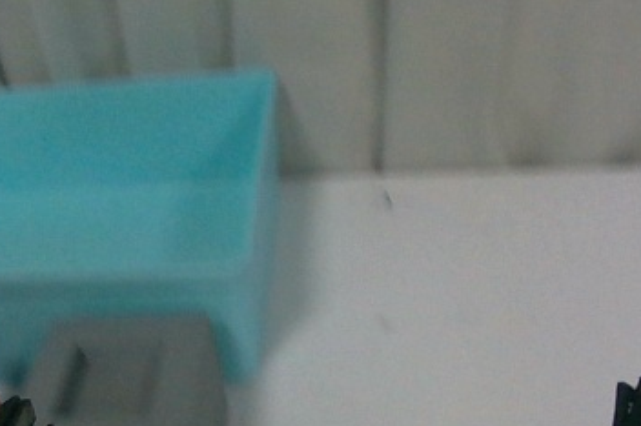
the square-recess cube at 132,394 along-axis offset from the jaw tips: 201 millimetres
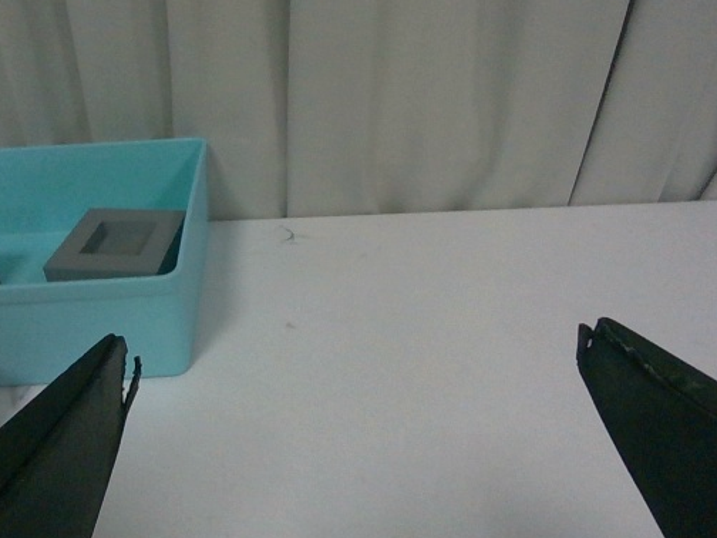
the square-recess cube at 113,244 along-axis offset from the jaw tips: 314 millimetres
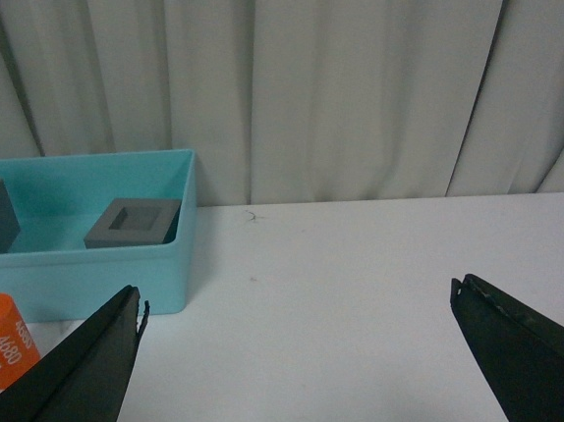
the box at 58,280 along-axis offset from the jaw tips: 223 millimetres
